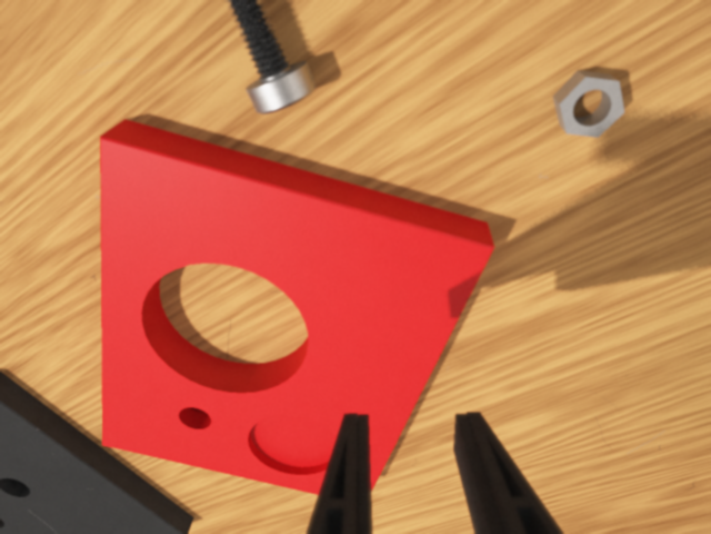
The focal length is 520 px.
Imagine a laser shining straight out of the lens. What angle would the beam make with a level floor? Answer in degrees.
56
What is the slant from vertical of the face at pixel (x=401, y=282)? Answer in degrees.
90
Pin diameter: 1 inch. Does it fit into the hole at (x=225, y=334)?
yes
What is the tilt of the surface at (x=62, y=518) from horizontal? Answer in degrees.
0
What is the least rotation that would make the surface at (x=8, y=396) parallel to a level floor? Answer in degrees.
90
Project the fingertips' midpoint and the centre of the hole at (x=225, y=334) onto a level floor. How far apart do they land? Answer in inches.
2
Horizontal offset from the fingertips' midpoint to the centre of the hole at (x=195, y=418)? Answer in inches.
3
